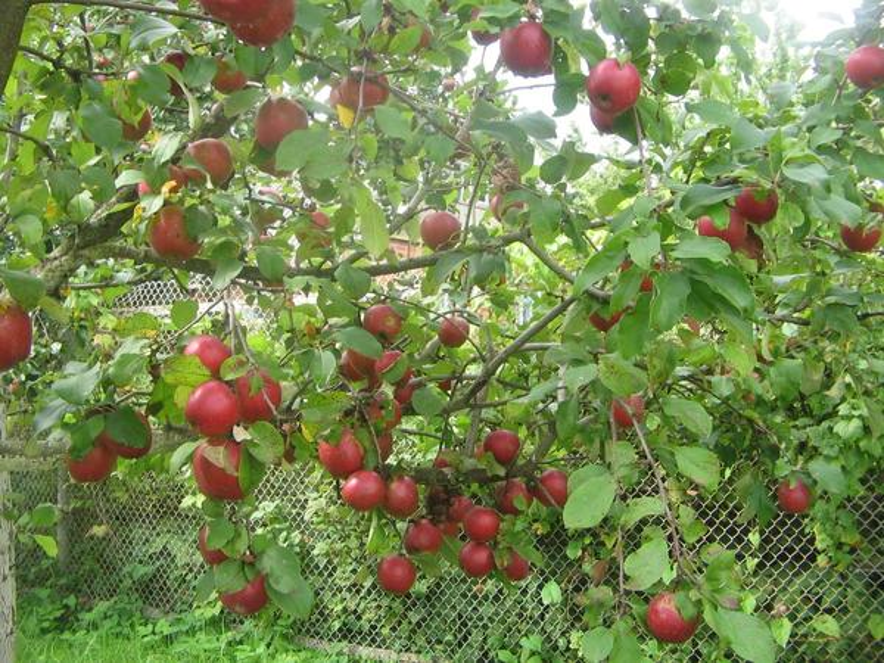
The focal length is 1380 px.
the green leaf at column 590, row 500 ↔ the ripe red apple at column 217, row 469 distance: 44 cm
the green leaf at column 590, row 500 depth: 158 cm
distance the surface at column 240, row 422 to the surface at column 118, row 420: 26 cm
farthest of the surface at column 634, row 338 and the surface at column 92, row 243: the surface at column 92, row 243
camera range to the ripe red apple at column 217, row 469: 162 cm
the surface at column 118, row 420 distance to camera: 179 cm
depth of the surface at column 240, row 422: 161 cm
